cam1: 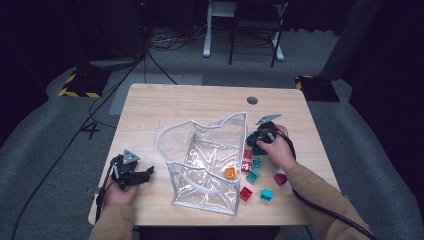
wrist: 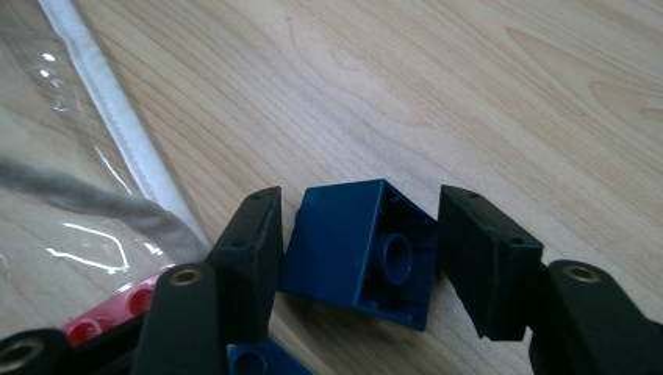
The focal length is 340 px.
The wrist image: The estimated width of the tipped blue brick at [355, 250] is 3.7 cm.
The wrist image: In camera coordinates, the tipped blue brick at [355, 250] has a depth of 7.6 cm.
